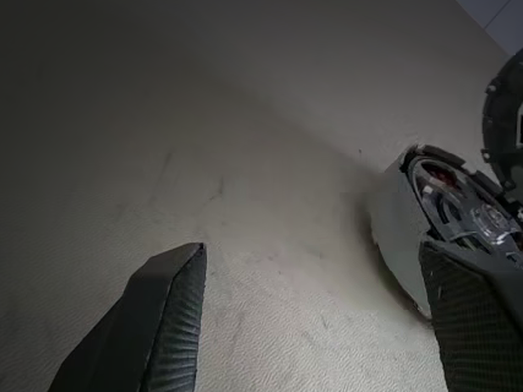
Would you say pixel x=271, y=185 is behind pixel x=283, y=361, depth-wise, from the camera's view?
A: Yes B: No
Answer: A: Yes
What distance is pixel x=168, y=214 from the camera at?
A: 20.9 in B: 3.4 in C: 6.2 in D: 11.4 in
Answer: C: 6.2 in
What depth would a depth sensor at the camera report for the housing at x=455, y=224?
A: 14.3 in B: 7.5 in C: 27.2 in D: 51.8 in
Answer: B: 7.5 in
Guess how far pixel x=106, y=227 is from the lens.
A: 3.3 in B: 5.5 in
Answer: B: 5.5 in
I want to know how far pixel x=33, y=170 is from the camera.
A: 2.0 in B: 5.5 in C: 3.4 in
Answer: B: 5.5 in
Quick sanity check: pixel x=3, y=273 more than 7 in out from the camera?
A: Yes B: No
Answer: B: No
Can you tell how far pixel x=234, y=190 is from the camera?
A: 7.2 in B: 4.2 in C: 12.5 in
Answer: A: 7.2 in
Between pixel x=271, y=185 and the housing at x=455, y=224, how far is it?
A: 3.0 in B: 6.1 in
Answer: A: 3.0 in
